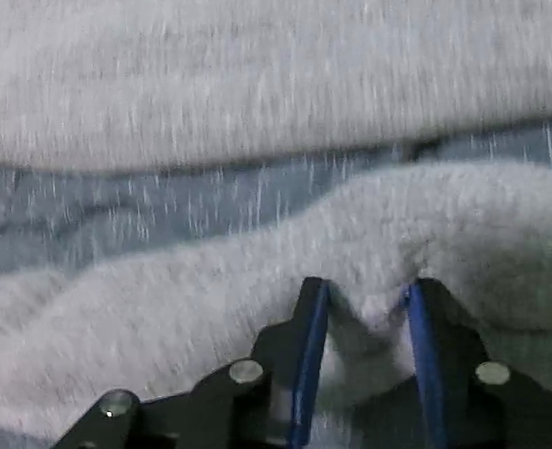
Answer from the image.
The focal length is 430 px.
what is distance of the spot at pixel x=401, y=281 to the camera 5.0in
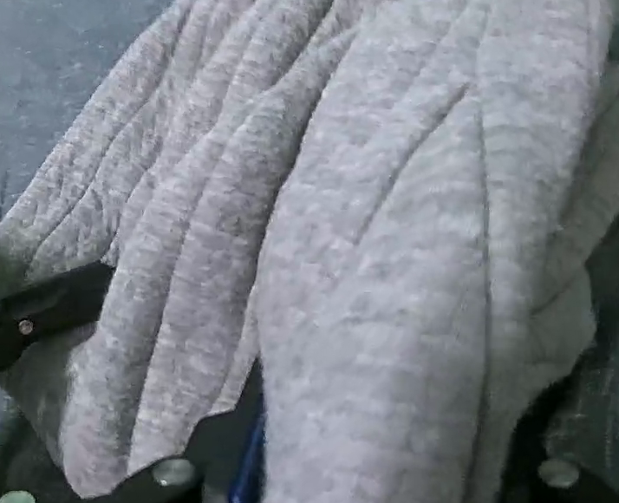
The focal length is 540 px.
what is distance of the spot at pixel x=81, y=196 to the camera 7.2in
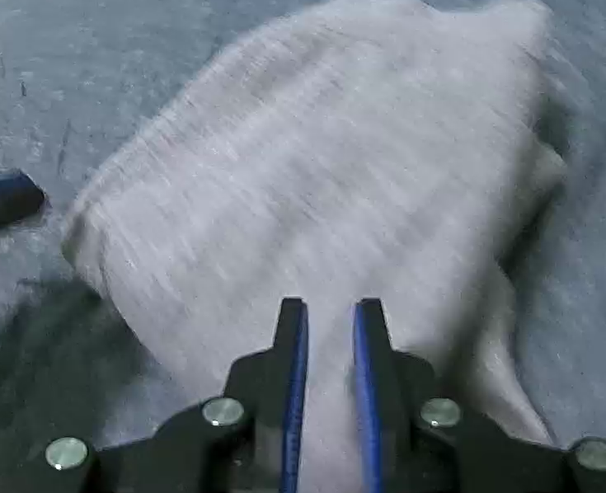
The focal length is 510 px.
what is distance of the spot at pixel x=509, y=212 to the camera 7.7in
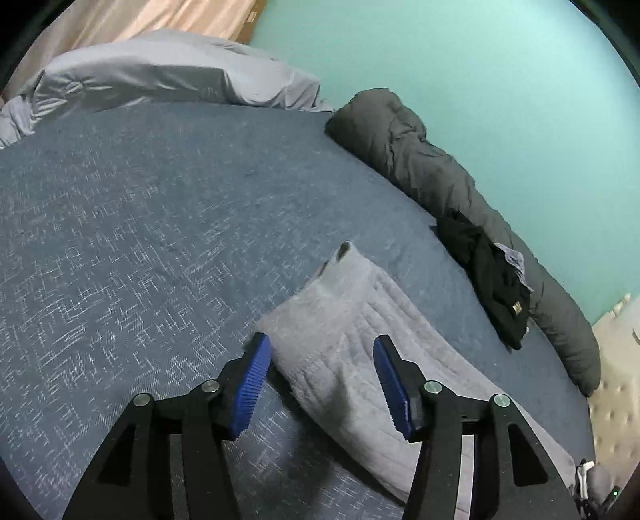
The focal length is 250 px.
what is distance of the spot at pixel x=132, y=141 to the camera 9.5in
